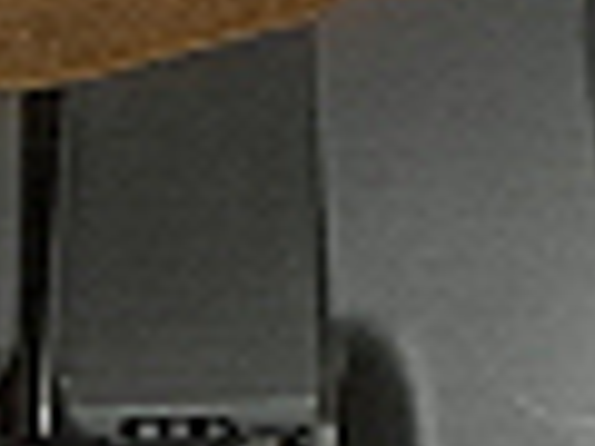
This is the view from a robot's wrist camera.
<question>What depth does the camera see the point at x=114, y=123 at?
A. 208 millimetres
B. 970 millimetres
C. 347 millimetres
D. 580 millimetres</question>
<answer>D. 580 millimetres</answer>
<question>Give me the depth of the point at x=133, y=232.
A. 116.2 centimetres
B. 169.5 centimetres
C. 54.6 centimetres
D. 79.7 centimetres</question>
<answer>C. 54.6 centimetres</answer>
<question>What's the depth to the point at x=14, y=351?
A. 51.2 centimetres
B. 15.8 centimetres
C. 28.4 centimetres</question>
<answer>A. 51.2 centimetres</answer>
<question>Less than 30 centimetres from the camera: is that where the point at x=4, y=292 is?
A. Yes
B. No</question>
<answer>B. No</answer>
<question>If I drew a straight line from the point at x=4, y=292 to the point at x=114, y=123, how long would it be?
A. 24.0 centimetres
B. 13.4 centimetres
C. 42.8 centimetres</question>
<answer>B. 13.4 centimetres</answer>
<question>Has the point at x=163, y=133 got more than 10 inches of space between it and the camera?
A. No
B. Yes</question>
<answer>B. Yes</answer>
